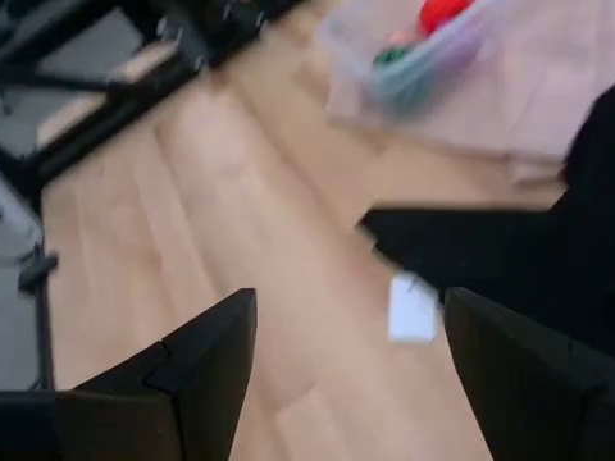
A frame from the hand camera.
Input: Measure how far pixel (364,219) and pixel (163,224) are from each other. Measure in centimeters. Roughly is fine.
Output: Around 25 centimeters, point to point.
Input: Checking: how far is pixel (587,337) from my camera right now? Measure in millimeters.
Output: Approximately 270 millimeters.
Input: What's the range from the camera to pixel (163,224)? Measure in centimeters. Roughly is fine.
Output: 49 centimeters from the camera.
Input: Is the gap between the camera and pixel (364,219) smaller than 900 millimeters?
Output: Yes.
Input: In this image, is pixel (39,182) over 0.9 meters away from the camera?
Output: No.
